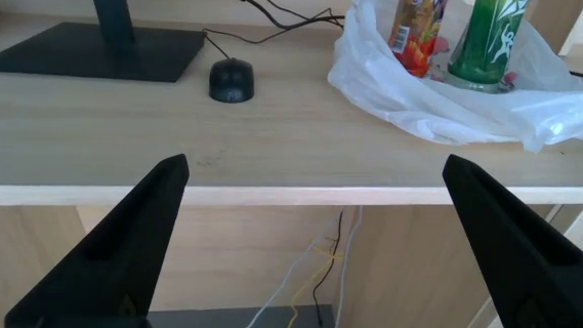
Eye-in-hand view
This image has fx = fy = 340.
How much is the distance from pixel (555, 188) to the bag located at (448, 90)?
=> 0.122 meters
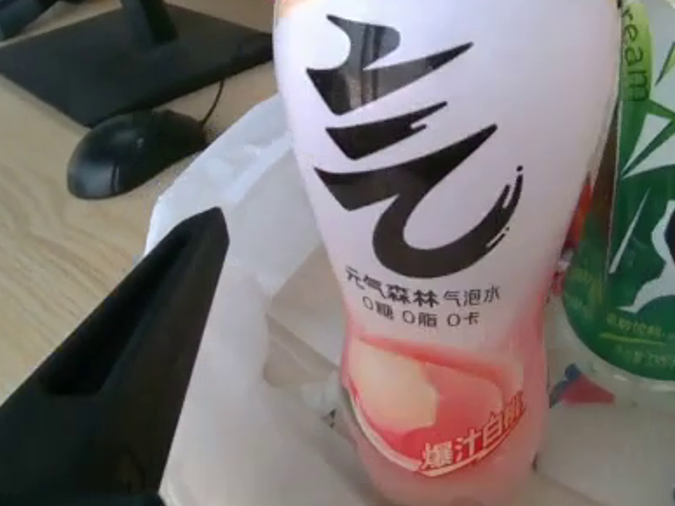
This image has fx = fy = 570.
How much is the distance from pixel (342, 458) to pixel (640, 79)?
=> 0.157 meters
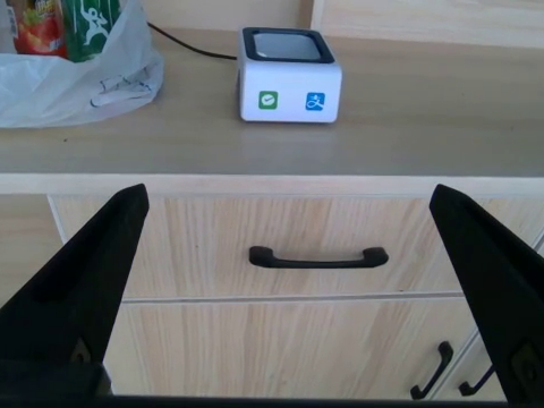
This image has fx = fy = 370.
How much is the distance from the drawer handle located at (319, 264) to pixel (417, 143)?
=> 0.150 meters
